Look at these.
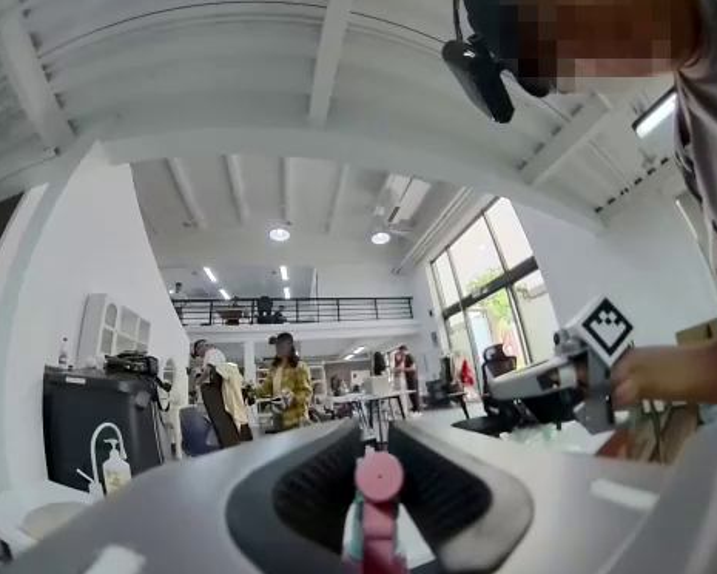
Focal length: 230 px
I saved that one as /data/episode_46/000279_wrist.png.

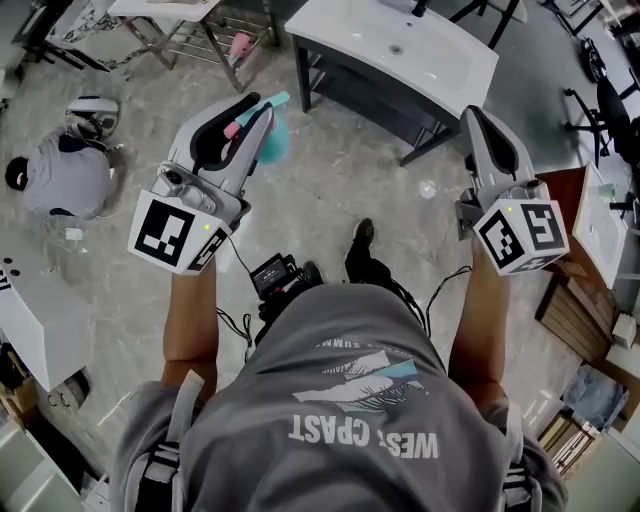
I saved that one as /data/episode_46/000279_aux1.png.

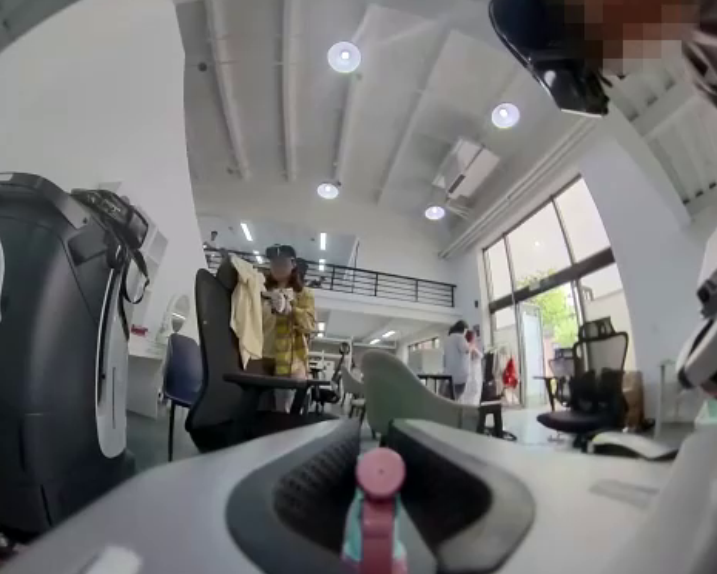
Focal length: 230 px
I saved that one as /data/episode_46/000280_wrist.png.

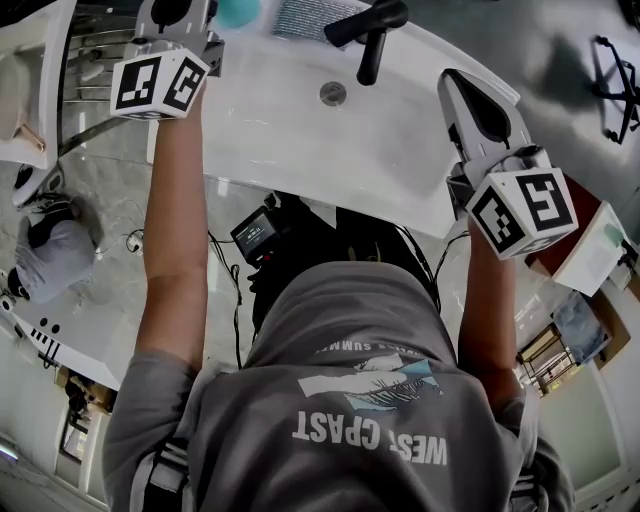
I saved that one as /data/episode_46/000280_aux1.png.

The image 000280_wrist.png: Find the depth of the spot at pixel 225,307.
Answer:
Its depth is about 0.91 meters.
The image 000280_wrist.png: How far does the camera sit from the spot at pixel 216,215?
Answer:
Maybe 6.23 meters.
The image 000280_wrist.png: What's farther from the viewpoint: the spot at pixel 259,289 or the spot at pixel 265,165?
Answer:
The more distant is the spot at pixel 265,165.
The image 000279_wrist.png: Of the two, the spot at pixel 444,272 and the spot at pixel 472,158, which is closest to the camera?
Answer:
The spot at pixel 472,158, by the look of it.
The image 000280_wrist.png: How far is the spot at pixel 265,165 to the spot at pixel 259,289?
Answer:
roughly 6.47 meters
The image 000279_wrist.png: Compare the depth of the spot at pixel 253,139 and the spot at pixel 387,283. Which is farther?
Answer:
It's the spot at pixel 387,283.
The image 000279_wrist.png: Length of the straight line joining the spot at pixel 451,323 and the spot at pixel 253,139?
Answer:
Roughly 6.18 meters.
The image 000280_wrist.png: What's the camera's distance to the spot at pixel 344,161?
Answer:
Roughly 5.70 meters from the viewpoint.
